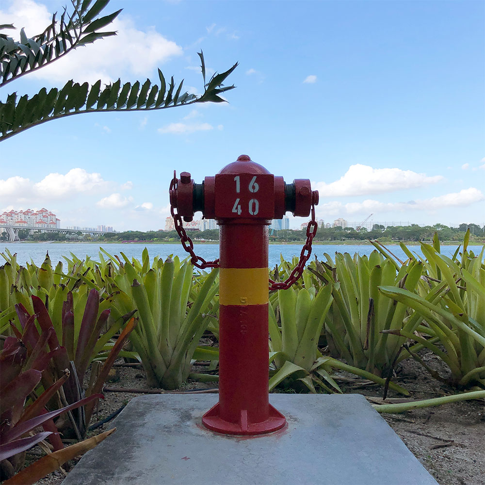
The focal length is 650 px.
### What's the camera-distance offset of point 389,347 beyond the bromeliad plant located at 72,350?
Point 389,347 is 0.61 m farther back.

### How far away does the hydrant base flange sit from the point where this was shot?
Around 2.16 m.

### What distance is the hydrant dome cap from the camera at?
Around 2.16 m.

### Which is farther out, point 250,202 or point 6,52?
That's point 6,52.

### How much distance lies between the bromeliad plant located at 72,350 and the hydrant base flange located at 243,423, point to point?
I get 0.64 m.

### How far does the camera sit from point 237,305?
That's 2.16 m.

